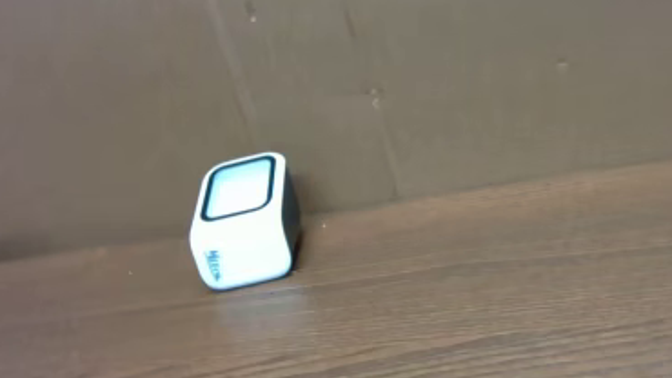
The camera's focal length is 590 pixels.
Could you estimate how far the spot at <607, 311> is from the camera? 14.7 in
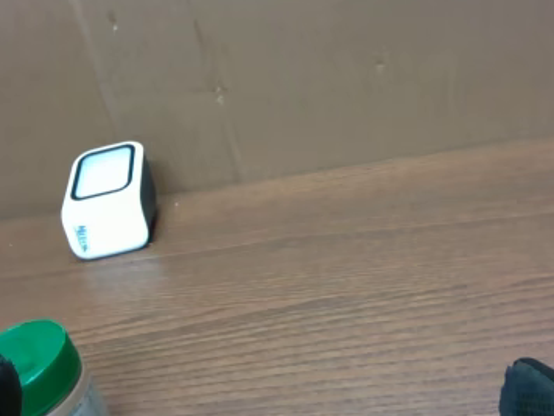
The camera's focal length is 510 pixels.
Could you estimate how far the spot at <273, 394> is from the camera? 13.0 in
